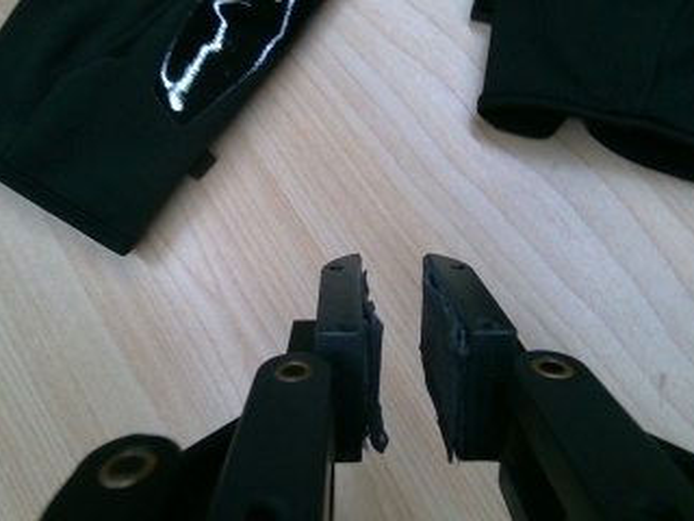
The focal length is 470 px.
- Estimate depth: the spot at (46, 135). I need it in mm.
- about 161 mm
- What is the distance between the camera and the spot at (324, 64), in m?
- about 0.172 m
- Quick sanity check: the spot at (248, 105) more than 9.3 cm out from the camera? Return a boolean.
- true
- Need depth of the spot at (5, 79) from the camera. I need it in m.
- about 0.163 m
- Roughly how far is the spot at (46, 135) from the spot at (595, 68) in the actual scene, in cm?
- about 18.2 cm
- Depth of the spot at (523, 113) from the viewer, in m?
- about 0.158 m
